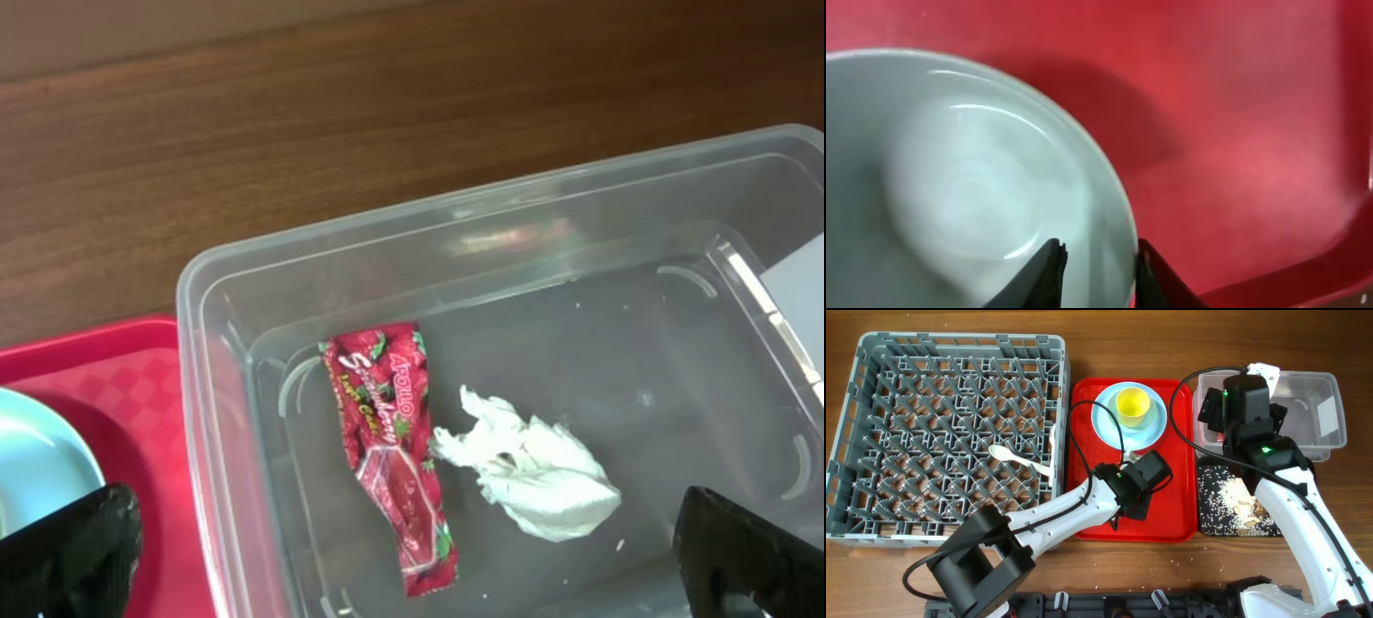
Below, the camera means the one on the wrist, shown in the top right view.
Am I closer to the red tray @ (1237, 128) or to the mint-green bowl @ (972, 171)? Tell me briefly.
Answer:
That's the mint-green bowl.
